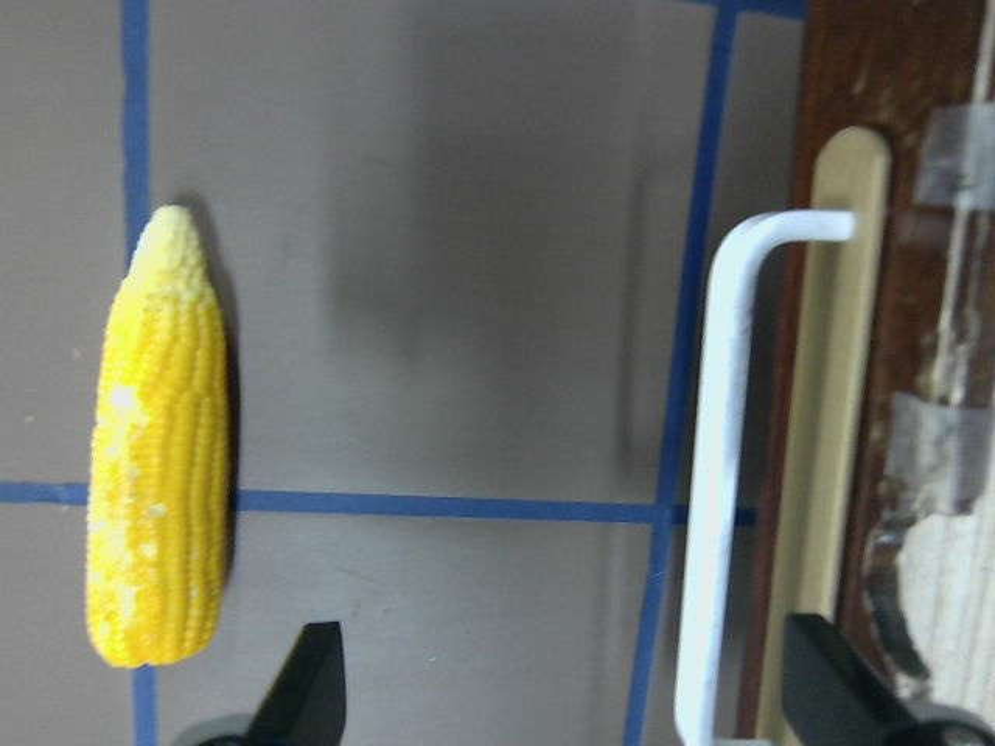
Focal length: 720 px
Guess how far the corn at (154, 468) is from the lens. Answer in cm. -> I'd say 27.4 centimetres.
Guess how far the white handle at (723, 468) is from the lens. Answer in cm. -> I'd say 19.3 centimetres.
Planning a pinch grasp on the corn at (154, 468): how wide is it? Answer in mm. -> Around 61 millimetres, I'd say.
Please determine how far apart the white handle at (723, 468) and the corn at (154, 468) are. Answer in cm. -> Around 20.8 centimetres.
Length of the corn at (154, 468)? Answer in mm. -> 185 millimetres or so.
